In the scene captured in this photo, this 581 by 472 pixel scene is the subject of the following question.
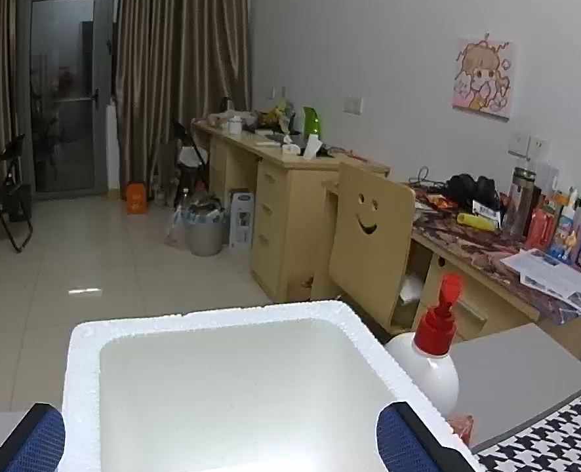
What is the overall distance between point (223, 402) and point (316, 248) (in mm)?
1697

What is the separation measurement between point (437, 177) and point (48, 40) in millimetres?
3327

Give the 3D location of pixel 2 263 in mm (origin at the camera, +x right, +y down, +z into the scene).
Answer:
(-1801, 122, 2085)

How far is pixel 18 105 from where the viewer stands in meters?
2.867

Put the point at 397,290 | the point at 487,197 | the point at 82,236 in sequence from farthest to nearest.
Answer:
1. the point at 82,236
2. the point at 487,197
3. the point at 397,290

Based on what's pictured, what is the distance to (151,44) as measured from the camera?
310.8cm

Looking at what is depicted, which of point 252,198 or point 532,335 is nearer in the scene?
point 532,335

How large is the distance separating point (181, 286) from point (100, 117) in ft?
6.963

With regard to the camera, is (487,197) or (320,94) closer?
(487,197)

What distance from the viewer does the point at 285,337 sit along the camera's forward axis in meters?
0.251

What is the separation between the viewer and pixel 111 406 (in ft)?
0.616

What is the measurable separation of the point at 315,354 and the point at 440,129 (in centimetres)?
164.9

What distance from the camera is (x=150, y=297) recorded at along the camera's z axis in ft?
6.464

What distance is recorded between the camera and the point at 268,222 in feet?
6.652

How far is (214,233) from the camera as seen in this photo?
2478 mm

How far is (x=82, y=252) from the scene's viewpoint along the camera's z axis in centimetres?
235.9

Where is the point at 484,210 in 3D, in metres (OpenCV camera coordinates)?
(0.638, -0.101, 1.218)

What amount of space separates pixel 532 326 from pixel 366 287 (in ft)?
2.149

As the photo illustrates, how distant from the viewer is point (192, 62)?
131.23 inches

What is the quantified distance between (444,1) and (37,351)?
2351 mm

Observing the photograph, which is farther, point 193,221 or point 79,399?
point 193,221

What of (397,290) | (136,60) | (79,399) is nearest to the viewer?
(79,399)

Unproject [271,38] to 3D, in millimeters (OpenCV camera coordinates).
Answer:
(-99, -1659, 3100)
